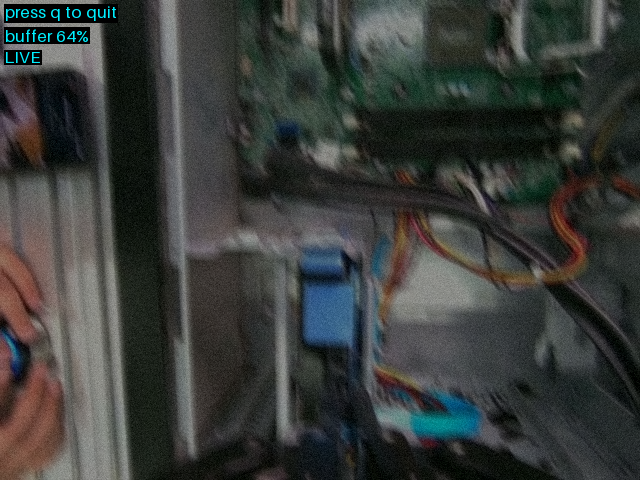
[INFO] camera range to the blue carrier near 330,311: 6.6 inches
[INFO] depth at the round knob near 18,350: 13.4 inches
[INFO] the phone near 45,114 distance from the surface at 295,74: 8.3 inches
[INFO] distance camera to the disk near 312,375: 7.0 inches
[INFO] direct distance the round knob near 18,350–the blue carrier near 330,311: 12.7 inches
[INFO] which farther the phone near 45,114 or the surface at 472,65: The phone near 45,114
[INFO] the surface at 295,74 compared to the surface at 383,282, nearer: The surface at 383,282
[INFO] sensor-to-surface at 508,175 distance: 11.0 inches
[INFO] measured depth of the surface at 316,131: 11.6 inches
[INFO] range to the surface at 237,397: 11.2 inches
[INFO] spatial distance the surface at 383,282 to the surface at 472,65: 6.6 inches
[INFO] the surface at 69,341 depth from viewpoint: 14.2 inches
